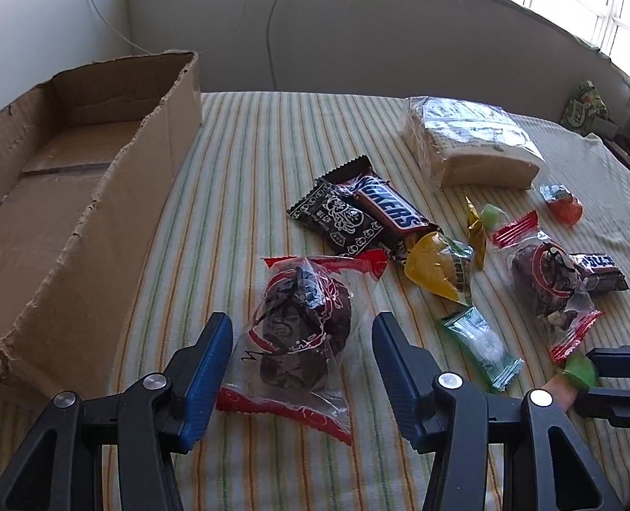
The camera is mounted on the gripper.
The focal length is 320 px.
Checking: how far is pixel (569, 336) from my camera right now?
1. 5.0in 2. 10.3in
1
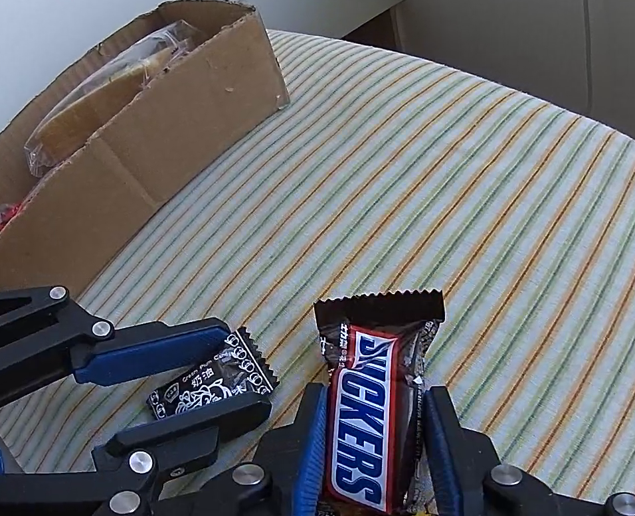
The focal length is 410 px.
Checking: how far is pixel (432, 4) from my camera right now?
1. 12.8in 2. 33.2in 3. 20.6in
3
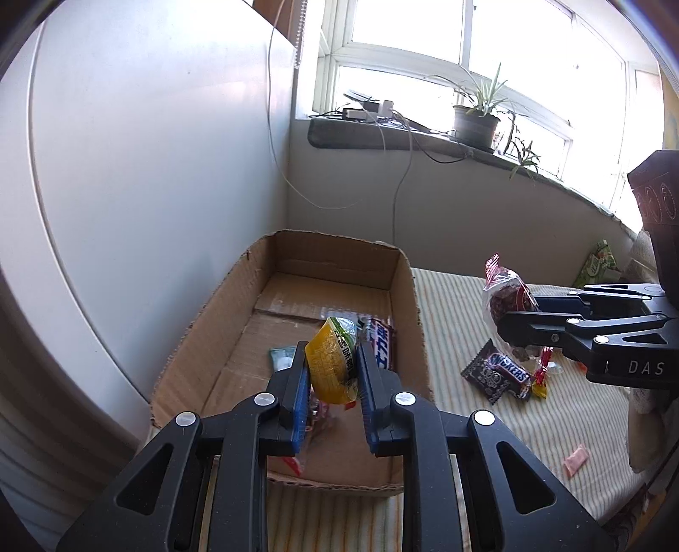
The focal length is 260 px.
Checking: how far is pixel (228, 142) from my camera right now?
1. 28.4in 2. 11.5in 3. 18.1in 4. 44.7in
2
